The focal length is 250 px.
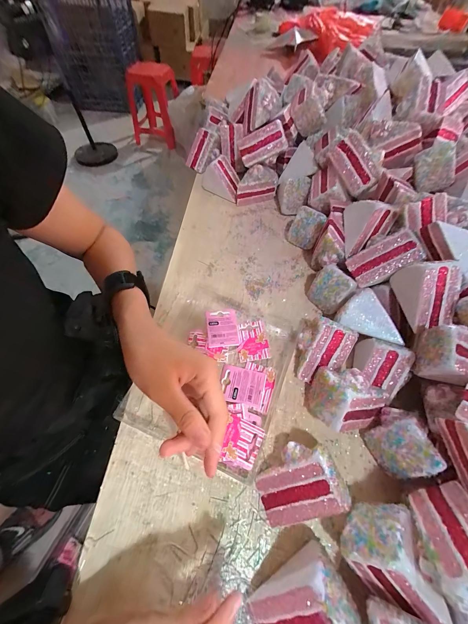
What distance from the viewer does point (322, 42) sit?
103.8 cm

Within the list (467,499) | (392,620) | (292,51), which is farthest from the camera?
(292,51)

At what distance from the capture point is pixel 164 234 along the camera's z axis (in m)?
1.47

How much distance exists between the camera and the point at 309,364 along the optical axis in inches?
12.73

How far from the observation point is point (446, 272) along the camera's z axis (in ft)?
0.95

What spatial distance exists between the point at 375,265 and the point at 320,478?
27.9 centimetres

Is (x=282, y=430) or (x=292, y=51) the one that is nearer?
(x=282, y=430)

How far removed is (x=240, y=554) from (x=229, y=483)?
0.06 meters

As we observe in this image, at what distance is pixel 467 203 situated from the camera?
34.3cm

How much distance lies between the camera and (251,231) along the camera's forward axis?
18.97 inches

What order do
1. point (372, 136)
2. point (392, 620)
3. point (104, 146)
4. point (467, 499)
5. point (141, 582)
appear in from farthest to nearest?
1. point (104, 146)
2. point (372, 136)
3. point (141, 582)
4. point (467, 499)
5. point (392, 620)

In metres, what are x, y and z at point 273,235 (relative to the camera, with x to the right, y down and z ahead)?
(0.078, -0.150, 0.479)

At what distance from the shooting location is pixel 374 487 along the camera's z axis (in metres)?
0.28

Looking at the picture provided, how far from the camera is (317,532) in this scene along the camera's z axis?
258 mm

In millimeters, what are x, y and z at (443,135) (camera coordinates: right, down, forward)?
(366, -308, 429)

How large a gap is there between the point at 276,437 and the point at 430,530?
151 mm

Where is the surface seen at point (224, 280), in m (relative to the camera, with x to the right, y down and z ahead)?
(-0.016, -0.055, 0.420)

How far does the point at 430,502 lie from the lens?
0.738ft

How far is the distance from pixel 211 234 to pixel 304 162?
23.4 cm

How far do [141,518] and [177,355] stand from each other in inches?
7.62

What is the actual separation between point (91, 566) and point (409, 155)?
690 mm

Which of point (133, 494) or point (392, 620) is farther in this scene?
point (133, 494)

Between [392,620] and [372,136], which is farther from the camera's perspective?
[372,136]
